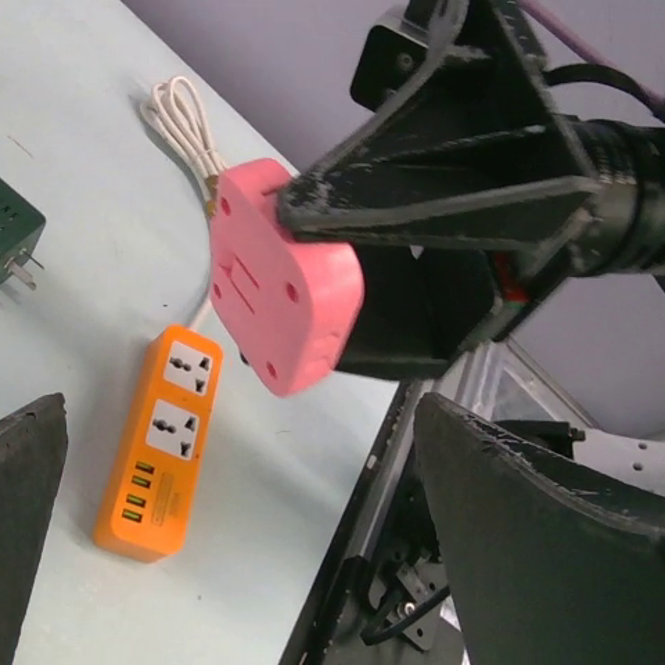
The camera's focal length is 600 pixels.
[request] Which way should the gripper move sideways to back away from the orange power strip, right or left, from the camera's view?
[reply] right
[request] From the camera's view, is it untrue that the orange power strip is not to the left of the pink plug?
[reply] yes
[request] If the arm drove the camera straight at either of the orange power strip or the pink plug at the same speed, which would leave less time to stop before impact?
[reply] the pink plug
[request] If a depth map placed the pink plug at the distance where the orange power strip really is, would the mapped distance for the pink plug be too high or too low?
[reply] too high
